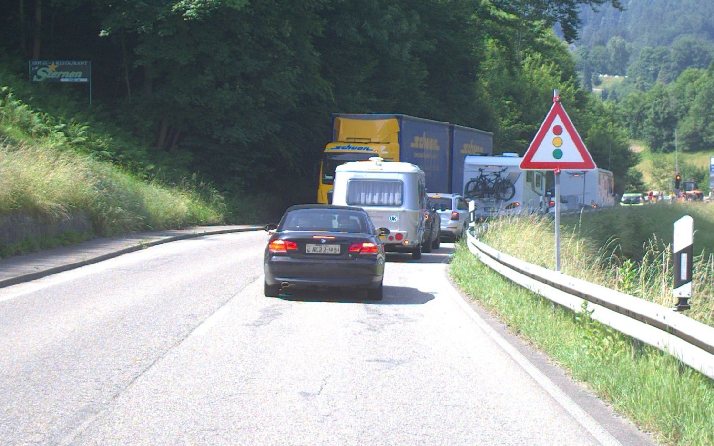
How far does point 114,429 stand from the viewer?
34.6 ft

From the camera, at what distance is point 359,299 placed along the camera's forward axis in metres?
24.1

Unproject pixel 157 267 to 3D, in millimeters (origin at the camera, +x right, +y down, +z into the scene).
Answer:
(-3883, 856, 31799)

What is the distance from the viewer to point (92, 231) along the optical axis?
3775 cm

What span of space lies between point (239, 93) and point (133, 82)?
9.63 m

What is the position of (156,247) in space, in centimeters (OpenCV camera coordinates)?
(-482, 57, 3920)

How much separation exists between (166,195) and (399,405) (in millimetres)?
37671

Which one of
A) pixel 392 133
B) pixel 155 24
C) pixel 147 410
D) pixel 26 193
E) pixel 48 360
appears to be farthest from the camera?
pixel 392 133

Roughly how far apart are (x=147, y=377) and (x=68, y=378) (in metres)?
0.66

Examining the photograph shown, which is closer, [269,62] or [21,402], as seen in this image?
[21,402]

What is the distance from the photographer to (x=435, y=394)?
41.6 ft

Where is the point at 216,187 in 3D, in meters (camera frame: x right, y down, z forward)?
(-4.86, -1.21, 56.44)

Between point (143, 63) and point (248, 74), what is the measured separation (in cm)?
421

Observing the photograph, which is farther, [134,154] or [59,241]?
[134,154]

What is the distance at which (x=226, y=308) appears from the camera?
70.8 feet

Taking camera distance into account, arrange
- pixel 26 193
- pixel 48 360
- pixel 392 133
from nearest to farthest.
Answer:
1. pixel 48 360
2. pixel 26 193
3. pixel 392 133

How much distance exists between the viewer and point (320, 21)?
59.1 meters

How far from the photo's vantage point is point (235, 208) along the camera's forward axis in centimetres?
5413

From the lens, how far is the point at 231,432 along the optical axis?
10459 mm

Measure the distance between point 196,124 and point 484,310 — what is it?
35.6 metres

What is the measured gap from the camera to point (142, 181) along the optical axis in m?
49.7

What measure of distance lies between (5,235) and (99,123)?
22.7 meters

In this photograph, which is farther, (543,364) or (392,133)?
(392,133)
